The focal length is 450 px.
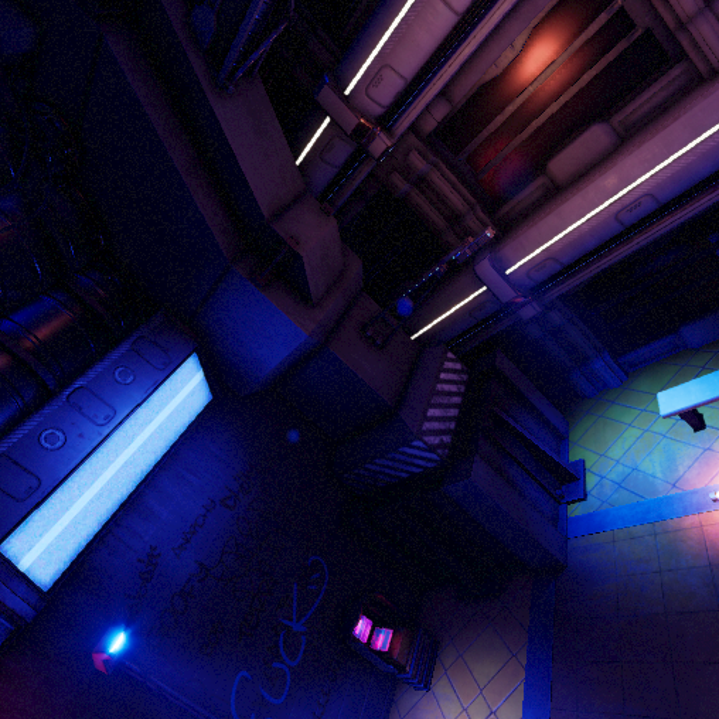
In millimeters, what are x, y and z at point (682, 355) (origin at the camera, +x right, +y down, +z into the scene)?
(7165, -48, 10398)

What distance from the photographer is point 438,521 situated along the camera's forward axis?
30.3ft

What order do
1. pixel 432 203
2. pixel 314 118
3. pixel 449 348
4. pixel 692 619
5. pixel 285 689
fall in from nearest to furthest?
pixel 692 619
pixel 285 689
pixel 314 118
pixel 432 203
pixel 449 348

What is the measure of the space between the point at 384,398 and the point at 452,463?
182 centimetres

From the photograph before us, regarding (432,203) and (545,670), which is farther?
(432,203)

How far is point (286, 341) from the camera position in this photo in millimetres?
8256

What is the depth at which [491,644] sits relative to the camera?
8543 mm

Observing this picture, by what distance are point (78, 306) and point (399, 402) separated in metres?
6.23

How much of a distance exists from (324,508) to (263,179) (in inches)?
279

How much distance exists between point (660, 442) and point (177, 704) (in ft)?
31.9

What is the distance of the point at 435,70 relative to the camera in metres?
8.39

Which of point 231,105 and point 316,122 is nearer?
point 231,105

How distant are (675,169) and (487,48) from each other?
387 cm

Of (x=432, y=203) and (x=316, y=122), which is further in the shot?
(x=432, y=203)

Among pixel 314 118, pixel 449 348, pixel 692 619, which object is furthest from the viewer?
pixel 449 348

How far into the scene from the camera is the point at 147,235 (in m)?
7.85

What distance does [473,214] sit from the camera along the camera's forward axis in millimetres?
9994

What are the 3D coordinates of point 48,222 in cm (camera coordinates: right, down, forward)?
(-492, -215, 707)

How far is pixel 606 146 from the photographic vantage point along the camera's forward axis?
28.4 ft

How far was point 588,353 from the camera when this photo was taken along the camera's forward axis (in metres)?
11.1

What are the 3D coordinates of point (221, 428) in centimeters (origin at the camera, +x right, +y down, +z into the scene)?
(-301, 151, 966)

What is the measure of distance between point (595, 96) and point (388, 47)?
3.84 meters

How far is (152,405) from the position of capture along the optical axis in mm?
8080
